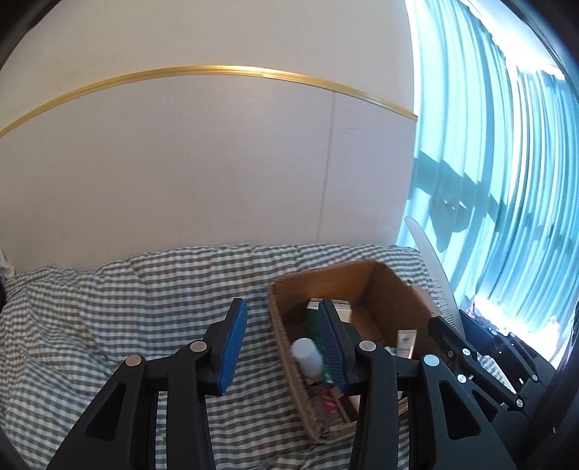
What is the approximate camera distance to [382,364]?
0.211ft

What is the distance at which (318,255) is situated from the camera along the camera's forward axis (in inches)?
21.75

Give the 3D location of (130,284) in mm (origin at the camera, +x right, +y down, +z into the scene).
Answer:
(-333, 82, 404)

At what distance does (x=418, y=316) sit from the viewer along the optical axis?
1.040 ft

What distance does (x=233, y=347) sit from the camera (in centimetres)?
8.4

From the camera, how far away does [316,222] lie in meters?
0.600

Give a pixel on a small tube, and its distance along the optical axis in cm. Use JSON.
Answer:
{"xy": [405, 344], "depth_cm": 29.3}

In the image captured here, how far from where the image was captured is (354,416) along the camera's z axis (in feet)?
0.754

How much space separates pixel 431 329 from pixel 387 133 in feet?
1.969

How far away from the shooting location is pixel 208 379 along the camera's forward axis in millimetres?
64

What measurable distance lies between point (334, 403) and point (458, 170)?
1.059 metres

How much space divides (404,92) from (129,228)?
87.8cm

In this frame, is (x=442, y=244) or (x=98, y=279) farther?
(x=442, y=244)

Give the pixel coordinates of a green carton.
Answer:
(313, 322)

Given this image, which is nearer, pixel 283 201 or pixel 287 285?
pixel 287 285

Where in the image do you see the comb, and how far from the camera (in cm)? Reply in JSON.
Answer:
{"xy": [431, 268], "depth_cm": 16.1}

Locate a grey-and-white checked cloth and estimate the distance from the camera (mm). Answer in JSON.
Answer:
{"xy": [127, 307], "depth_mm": 387}

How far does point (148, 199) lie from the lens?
17.45 inches

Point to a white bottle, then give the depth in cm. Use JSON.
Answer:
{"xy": [308, 356], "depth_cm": 26.8}

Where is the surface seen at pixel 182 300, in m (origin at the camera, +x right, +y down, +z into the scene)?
(-0.212, 0.114, 0.434)

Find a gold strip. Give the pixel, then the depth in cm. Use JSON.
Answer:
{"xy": [217, 71], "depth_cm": 36.4}

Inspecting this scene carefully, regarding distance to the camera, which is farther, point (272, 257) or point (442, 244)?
point (442, 244)

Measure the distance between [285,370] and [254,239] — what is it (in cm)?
33.5
